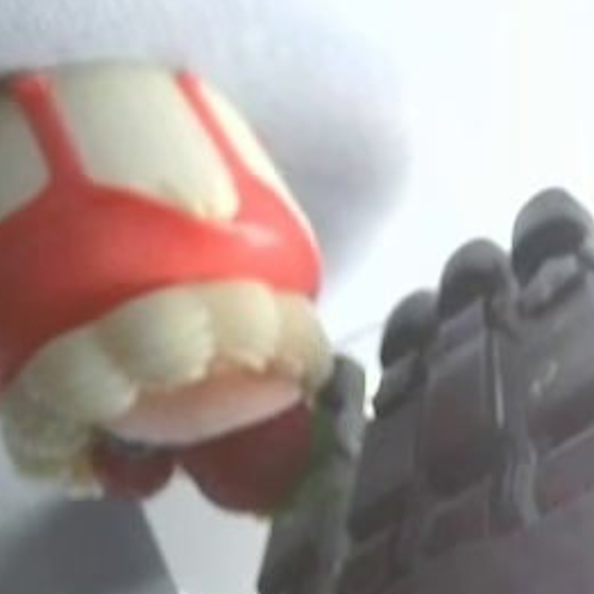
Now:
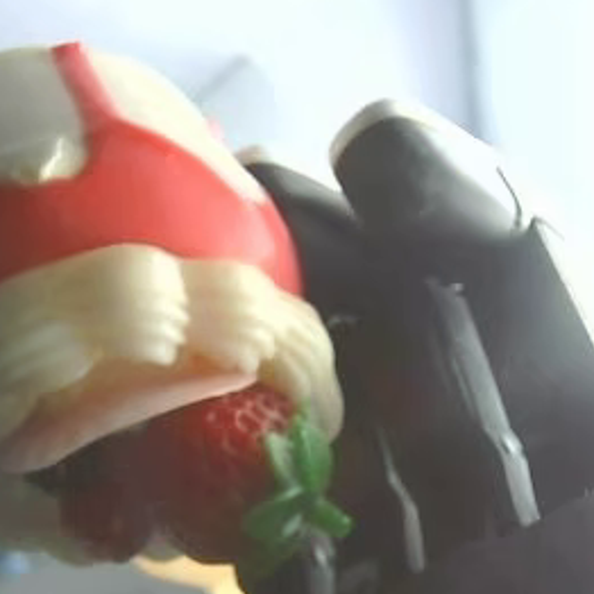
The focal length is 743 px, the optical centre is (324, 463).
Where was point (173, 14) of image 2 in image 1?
[464, 219]
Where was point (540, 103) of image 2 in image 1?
out of view
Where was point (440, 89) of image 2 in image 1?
out of view
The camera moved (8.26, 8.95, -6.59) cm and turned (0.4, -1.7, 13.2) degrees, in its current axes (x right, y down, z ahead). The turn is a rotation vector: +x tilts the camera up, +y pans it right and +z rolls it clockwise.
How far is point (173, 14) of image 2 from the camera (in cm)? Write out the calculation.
Match in image 1: (464, 219)
Lens distortion: small
With the camera's turn undone = (464, 219) rotated by (-0.4, 1.7, -13.2) degrees = (427, 195)
Shift in x = 427 − 173 = 254 px
Pixels from centre = 427 − 324 = 103 px
Depth = (focal length × move right − pixels from centre × move ahead) / shift = (743 × 8.26 − 103 × (-6.59)) / 254 = (6137.18 − (-678.77)) / 254 = 6815.95 / 254 = 26.8 cm
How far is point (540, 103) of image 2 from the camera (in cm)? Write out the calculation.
Match in image 1: out of view, so can't triangulate
Estimated depth ≈ 39.2 cm
